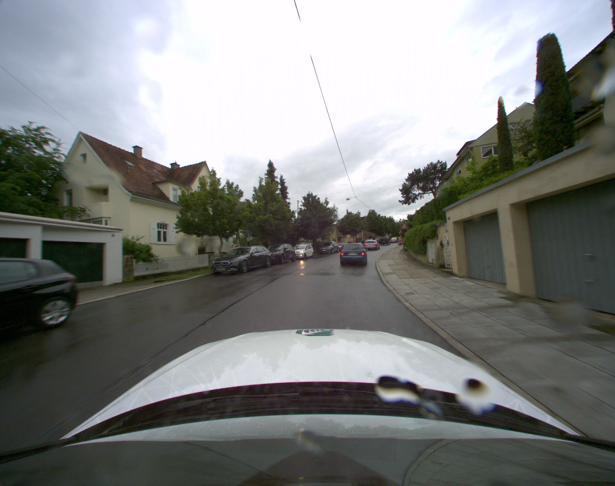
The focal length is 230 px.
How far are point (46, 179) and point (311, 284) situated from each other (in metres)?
20.7

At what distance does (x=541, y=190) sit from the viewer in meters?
4.57

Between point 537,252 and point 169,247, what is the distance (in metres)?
21.6

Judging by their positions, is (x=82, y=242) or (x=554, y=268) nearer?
(x=554, y=268)

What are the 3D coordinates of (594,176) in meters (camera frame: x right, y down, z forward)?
(4.44, -1.01, 3.61)

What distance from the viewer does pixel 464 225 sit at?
8.30m

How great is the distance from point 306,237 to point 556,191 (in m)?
31.8

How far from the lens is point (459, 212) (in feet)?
25.7

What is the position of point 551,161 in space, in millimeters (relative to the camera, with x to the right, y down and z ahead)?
(4400, -1458, 4224)

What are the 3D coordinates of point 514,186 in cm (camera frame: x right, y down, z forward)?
(461, -124, 523)

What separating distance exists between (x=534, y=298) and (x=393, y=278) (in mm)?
4355

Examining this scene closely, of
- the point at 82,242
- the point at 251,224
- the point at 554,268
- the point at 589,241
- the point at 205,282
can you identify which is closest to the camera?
the point at 589,241

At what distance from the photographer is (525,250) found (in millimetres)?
5345

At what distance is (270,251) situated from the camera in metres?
16.6

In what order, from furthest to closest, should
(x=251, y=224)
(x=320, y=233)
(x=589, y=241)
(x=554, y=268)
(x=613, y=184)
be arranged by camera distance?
1. (x=320, y=233)
2. (x=251, y=224)
3. (x=554, y=268)
4. (x=589, y=241)
5. (x=613, y=184)

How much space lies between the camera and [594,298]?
4.04 meters

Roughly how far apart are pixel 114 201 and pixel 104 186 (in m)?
3.43

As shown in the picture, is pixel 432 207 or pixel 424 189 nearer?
pixel 432 207

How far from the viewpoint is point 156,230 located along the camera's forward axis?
703 inches

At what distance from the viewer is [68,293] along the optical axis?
16.0 ft

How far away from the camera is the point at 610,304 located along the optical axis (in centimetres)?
380

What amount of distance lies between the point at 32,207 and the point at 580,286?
24.1m

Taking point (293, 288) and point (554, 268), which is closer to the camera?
point (554, 268)
